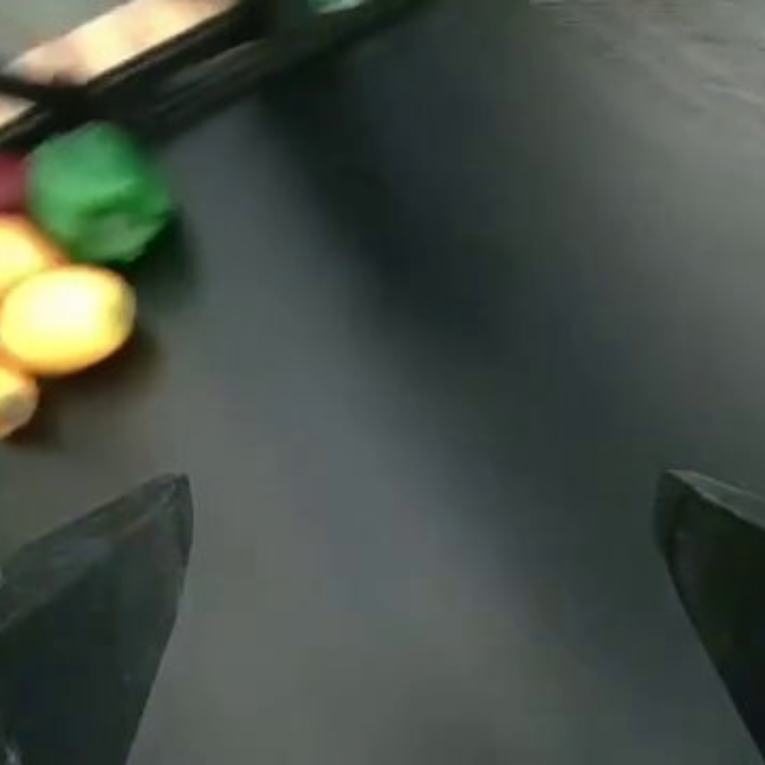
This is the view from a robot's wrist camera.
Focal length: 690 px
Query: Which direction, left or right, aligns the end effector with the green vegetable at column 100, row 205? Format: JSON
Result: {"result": "left"}
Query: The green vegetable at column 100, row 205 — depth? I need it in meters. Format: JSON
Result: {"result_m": 0.418}
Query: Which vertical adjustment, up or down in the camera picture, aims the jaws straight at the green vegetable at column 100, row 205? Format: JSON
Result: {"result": "up"}
